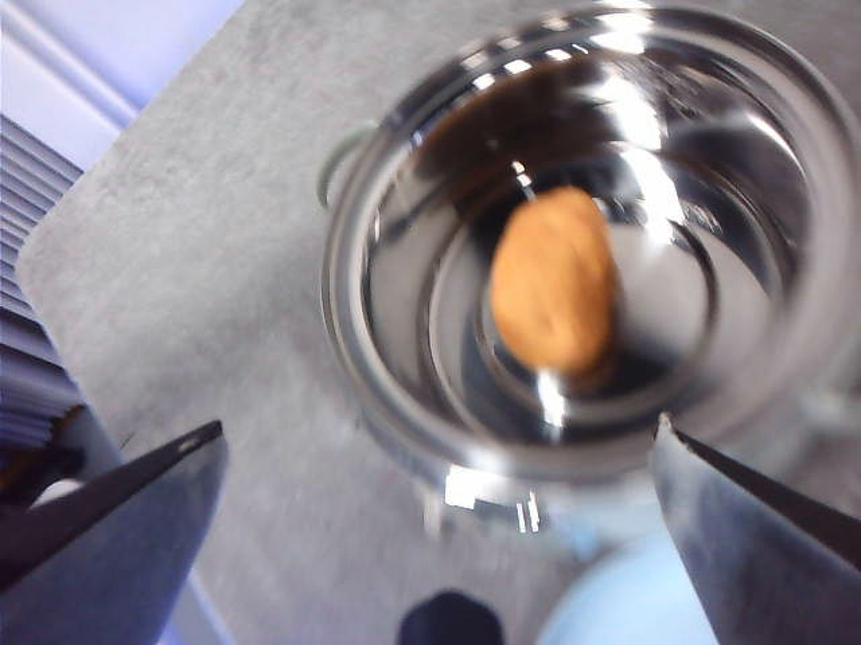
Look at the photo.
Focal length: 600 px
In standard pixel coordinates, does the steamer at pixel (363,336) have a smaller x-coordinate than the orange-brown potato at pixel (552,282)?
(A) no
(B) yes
B
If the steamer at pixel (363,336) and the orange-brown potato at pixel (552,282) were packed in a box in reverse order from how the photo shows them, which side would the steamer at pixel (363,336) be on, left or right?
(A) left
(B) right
B
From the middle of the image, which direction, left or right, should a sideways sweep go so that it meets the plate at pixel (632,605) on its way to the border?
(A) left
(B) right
B
